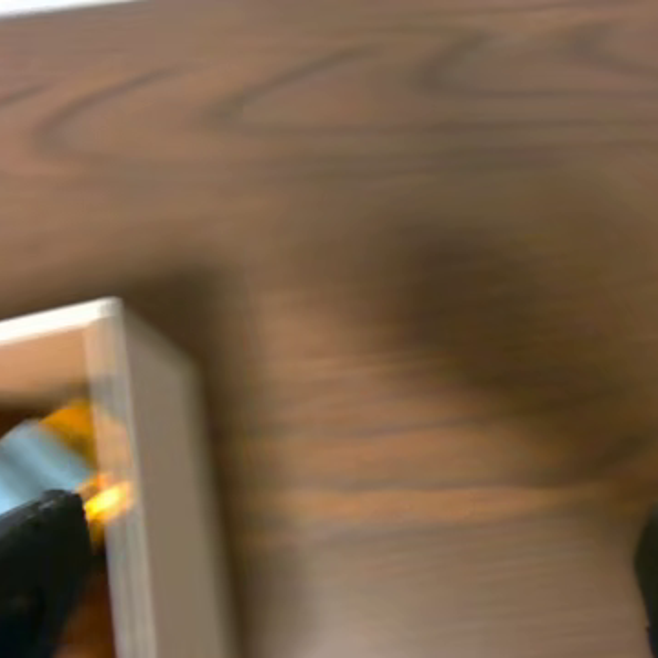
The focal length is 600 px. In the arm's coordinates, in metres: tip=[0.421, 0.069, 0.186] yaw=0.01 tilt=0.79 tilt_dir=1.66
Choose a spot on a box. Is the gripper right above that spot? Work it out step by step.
Box: pixel (24, 359)
Going straight down, the gripper lands at: (388, 546)
Error right in the picture: about -0.138 m
Error up in the picture: about 0.066 m
Picture right, in the arm's axes = (cos(yaw), sin(yaw)) = (cos(0.01), sin(0.01)) = (1.000, 0.010)
Picture up, in the arm's axes = (-sin(yaw), cos(yaw)) = (-0.010, 1.000)
Move = error right * picture right + error up * picture up = -0.138 * (1.000, 0.010) + 0.066 * (-0.010, 1.000) = (-0.139, 0.065) m
Goal = tip + move = (0.421, 0.069) + (-0.139, 0.065) = (0.282, 0.134) m
Length of the move = sqrt((-0.139)^2 + 0.065^2) = 0.153 m
Lined up (within 0.02 m)? 0.153 >= 0.02, so no
